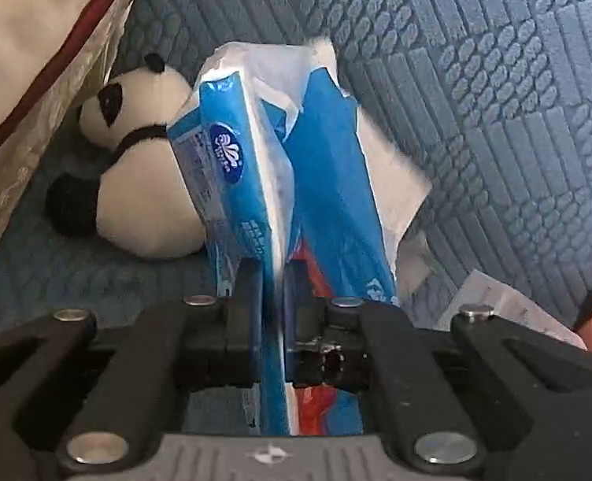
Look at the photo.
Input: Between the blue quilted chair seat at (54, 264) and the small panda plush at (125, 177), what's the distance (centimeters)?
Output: 5.4
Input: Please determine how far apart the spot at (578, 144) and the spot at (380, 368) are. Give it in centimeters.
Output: 29.9
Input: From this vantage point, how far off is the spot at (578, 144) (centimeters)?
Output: 32.7
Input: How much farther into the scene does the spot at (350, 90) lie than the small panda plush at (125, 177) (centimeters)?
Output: 5.7
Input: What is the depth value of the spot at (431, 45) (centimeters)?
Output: 30.2
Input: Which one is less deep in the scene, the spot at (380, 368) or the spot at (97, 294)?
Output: spot at (380, 368)
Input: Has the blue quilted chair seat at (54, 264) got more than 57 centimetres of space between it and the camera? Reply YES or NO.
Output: NO
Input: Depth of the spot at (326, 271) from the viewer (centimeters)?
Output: 17.0
